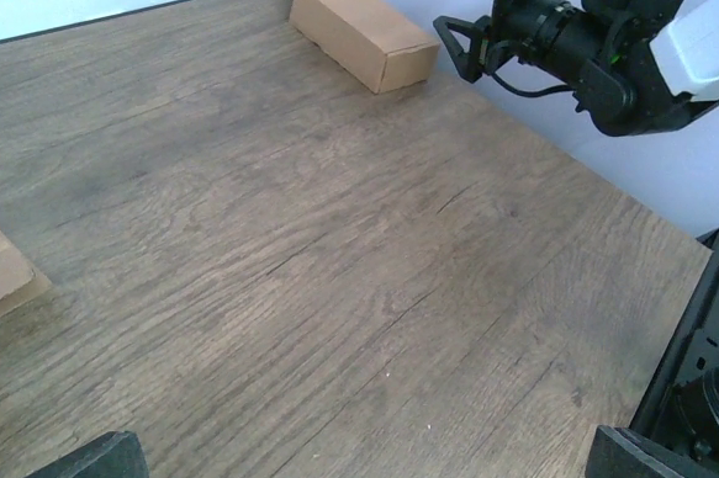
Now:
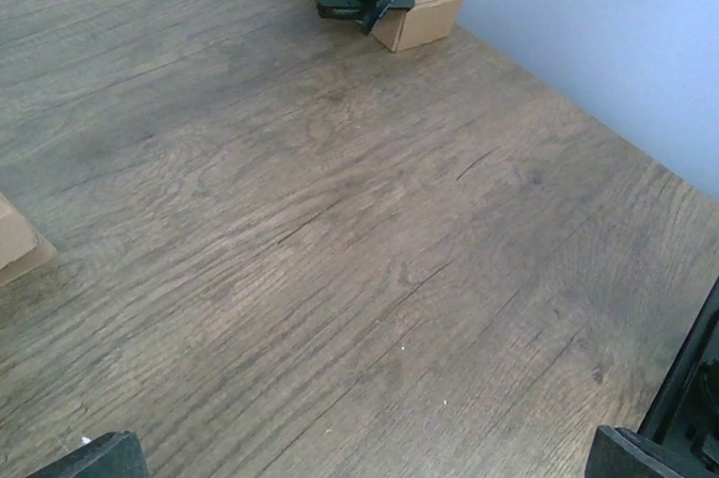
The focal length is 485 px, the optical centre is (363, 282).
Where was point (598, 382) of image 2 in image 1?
[577, 405]
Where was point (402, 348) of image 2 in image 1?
[387, 374]
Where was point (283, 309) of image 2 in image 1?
[271, 338]
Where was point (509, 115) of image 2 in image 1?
[487, 151]
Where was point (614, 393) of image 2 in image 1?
[593, 415]
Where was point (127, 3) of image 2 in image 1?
[123, 49]
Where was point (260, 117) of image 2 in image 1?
[250, 155]
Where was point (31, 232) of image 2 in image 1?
[27, 265]
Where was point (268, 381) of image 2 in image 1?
[256, 408]
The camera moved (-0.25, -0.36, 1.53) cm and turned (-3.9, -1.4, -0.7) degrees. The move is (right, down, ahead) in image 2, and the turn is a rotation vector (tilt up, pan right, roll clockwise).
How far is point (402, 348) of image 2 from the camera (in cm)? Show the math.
Same point in image 1: (387, 374)
Lens distortion: small
Corrected for the turn = (387, 374) rotated by (3.9, 1.4, 0.7) degrees = (398, 341)
Disparity in y = 341 - 348 = -7 px, too small to triangulate
Depth ≈ 36.1 cm
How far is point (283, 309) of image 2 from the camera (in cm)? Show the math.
Same point in image 1: (271, 338)
Lens distortion: small
Corrected for the turn = (271, 338) rotated by (3.9, 1.4, 0.7) degrees = (283, 304)
Disparity in y = 304 - 309 = -5 px, too small to triangulate
Depth ≈ 35.8 cm
